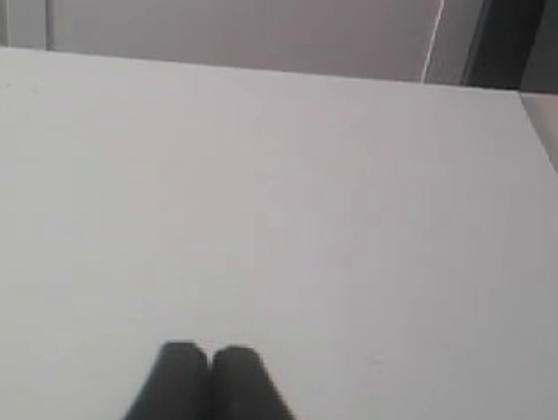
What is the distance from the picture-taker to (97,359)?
18.79 inches

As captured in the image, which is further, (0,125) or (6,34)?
(6,34)

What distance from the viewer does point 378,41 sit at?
0.950m

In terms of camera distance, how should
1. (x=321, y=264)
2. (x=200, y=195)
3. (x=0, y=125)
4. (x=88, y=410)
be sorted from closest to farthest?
(x=88, y=410) → (x=321, y=264) → (x=200, y=195) → (x=0, y=125)

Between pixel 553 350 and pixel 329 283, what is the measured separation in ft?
0.443

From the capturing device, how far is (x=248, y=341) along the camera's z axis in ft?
1.648

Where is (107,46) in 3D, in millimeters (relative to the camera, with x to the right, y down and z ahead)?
(-191, -182, 949)

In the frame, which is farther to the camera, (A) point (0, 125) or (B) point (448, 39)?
(B) point (448, 39)

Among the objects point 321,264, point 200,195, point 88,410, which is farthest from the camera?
point 200,195

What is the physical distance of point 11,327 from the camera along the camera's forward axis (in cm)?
48.8

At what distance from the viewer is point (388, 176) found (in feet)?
2.120

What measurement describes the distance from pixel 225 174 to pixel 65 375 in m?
0.211

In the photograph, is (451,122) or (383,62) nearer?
(451,122)

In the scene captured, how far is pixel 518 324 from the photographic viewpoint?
0.540 m

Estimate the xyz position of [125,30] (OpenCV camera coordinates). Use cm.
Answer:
(-16.9, -19.8, 93.9)

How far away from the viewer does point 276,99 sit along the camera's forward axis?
28.24 inches

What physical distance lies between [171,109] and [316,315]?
0.797 feet

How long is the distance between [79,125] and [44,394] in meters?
0.261

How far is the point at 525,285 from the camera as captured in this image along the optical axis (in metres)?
0.568

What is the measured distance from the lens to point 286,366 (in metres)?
0.490

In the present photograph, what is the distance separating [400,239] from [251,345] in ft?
0.476

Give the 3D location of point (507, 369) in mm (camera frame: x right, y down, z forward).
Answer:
(129, 90, 509)

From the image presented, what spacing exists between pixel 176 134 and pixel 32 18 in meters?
0.363
